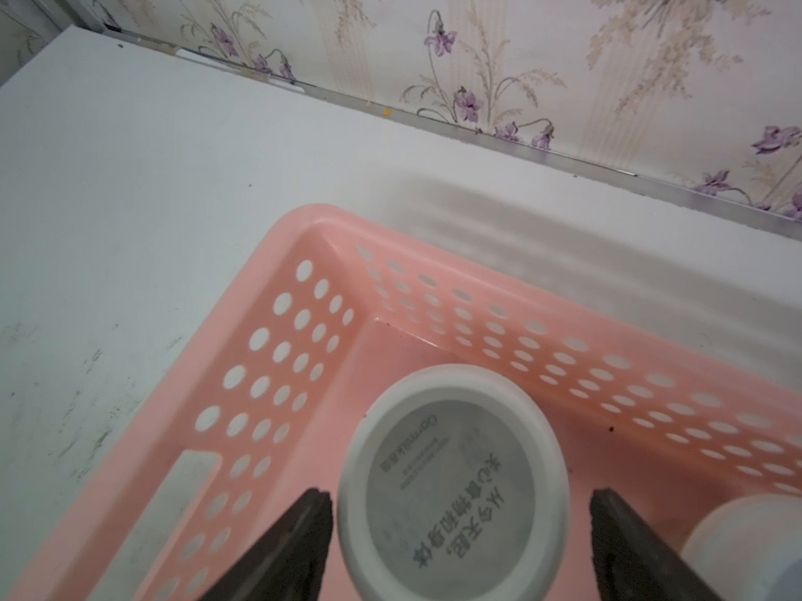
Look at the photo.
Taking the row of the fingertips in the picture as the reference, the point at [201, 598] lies below it.
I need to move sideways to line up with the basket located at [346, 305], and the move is 5.6 cm left.
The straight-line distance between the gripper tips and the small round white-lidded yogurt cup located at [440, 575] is 1.7 cm.
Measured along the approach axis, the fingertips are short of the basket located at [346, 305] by 10.3 cm.
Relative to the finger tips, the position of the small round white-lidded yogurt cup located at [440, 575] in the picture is lower.
